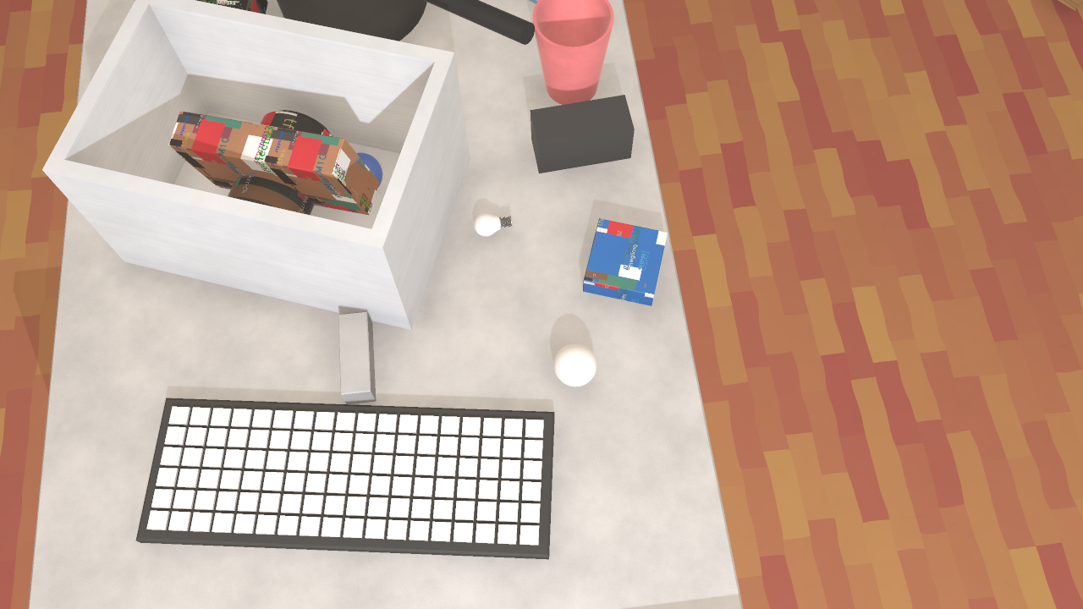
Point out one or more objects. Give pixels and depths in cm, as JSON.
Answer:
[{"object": "bulb", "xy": [490, 223], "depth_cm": 95.4}]

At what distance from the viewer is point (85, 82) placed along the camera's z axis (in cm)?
105.8

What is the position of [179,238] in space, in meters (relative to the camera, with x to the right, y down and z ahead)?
(-0.324, -0.060, 0.870)

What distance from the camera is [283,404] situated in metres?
0.89

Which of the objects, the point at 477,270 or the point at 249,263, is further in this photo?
the point at 477,270

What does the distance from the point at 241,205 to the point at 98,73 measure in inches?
7.76

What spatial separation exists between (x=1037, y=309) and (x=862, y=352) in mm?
317

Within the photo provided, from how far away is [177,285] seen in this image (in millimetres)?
955

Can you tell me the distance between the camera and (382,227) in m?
0.78

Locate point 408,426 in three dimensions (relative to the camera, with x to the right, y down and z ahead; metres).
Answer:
(-0.120, 0.110, 0.874)

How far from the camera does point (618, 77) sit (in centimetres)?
105.0

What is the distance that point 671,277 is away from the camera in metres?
0.95

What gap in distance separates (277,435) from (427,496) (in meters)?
0.15

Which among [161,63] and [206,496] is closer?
[206,496]

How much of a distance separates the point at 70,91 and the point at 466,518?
1.46 metres

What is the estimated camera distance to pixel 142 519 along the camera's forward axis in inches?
33.29

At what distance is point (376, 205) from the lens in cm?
98.5
